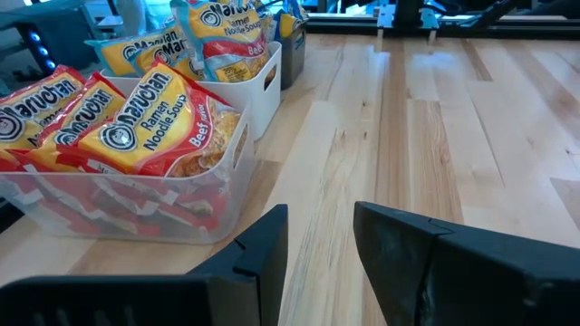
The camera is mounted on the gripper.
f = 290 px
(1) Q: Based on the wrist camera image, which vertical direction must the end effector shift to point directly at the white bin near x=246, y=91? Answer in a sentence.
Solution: For the jaws to point directly at the white bin near x=246, y=91, the camera frame direction is up.
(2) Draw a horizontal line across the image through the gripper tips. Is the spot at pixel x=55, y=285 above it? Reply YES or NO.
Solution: NO.
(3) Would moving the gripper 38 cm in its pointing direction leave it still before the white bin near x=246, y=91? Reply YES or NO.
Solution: NO.
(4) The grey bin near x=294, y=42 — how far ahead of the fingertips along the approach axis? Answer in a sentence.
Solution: The fingertips would draw even with the grey bin near x=294, y=42 after a forward move of 38.4 cm.
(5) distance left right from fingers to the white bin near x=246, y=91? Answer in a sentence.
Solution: The left/right displacement of the white bin near x=246, y=91 relative to the tool tip is 5.9 cm to the left.
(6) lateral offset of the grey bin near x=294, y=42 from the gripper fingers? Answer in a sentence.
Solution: The left/right gap between the gripper fingers and the grey bin near x=294, y=42 measures 0.8 cm to the left.
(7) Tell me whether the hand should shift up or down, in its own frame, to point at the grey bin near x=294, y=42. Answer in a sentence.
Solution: In the gripper frame, the vertical direction toward the grey bin near x=294, y=42 is up.
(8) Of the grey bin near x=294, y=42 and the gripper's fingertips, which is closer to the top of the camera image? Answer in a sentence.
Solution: The grey bin near x=294, y=42 is closer to the top edge than the gripper's fingertips.
